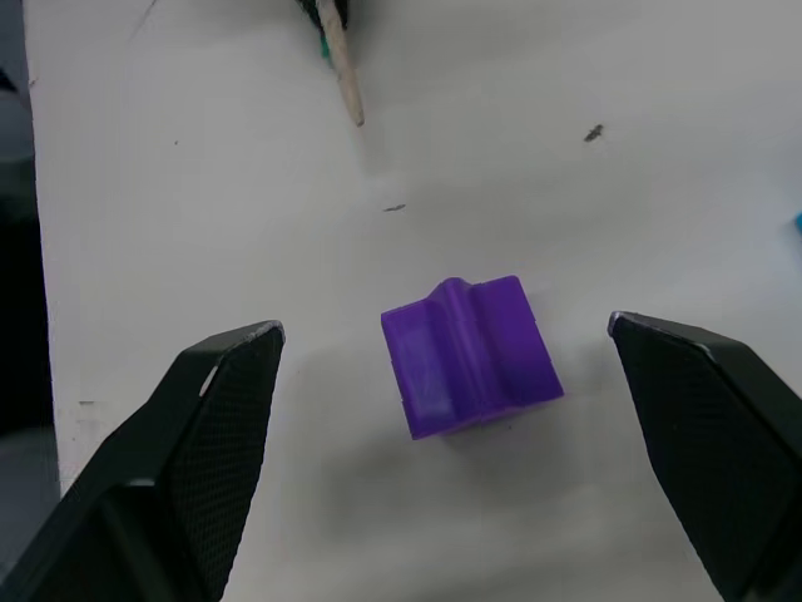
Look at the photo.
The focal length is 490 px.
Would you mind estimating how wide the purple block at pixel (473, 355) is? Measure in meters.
Around 0.030 meters across.
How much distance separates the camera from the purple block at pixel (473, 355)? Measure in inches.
Estimated at 3.7 inches.
